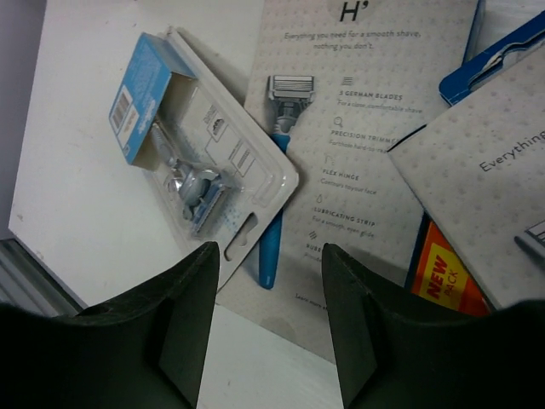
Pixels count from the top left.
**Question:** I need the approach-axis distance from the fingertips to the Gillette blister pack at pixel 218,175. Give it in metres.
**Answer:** Estimated 0.059 metres.

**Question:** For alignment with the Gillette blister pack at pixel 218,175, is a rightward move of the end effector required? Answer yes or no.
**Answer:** no

